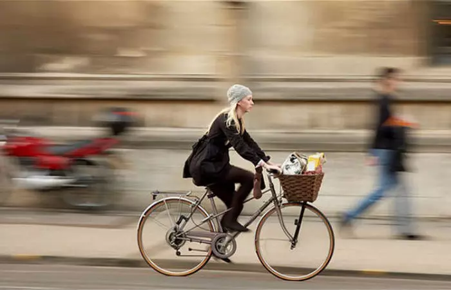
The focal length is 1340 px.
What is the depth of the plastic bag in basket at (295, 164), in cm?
1068.7
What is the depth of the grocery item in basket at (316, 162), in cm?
1068.7
